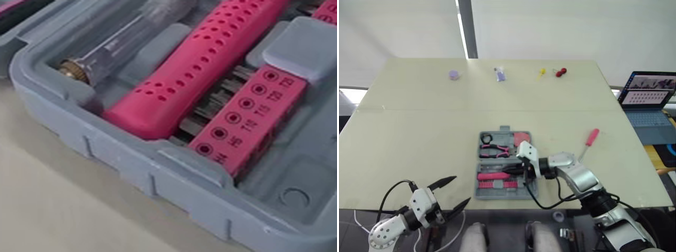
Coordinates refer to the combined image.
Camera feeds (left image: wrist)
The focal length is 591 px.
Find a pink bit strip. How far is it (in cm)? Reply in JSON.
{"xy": [264, 109], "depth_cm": 17.8}
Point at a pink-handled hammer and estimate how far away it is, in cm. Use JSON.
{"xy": [219, 39], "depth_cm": 19.8}
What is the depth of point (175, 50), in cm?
20.8
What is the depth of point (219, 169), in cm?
15.6
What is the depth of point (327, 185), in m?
0.165
